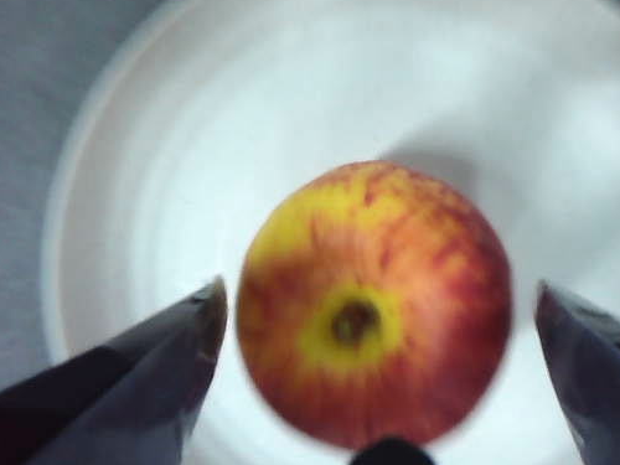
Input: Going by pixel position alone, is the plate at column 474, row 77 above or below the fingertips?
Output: Above
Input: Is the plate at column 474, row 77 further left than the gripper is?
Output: No
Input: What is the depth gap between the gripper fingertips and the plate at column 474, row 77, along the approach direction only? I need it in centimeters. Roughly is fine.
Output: Roughly 6 cm
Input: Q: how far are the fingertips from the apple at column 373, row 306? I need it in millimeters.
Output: Roughly 16 mm
